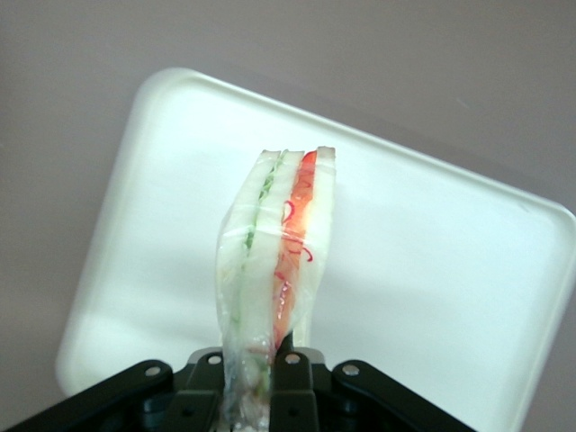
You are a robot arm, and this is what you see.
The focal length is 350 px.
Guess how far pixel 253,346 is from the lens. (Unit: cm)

12.2 centimetres

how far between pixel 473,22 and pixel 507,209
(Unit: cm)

15.8 centimetres

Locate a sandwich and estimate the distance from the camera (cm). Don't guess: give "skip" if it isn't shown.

274,270, 13.5 centimetres

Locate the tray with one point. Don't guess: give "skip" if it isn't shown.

432,262

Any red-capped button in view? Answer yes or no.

no

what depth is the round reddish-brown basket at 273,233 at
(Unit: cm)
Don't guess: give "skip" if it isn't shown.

skip

